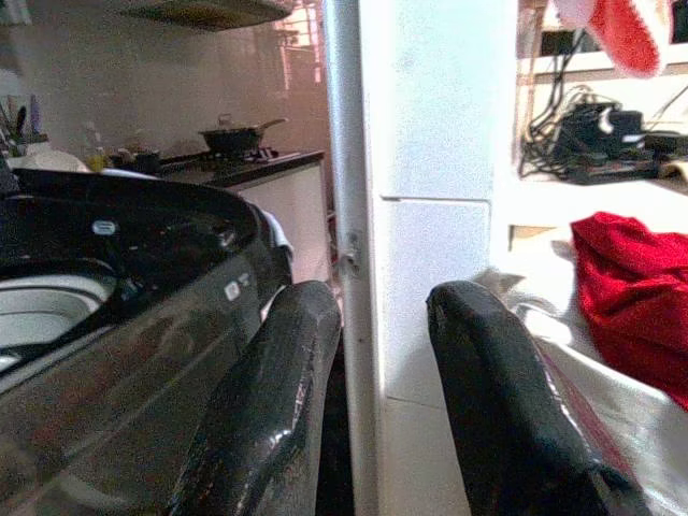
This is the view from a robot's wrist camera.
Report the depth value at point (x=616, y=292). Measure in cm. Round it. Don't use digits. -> thirty-seven centimetres
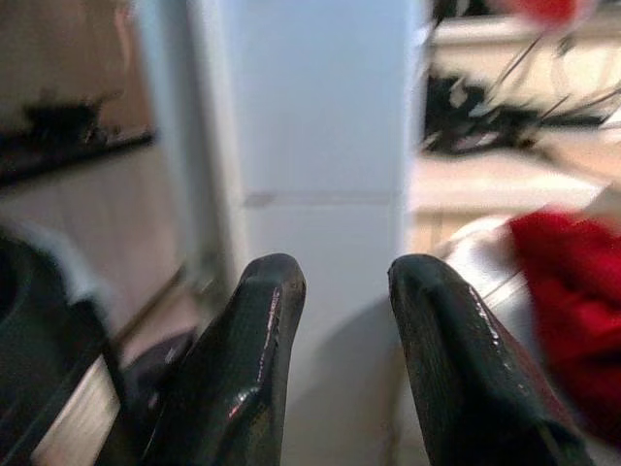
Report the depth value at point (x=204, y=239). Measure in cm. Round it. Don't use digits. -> thirty-one centimetres
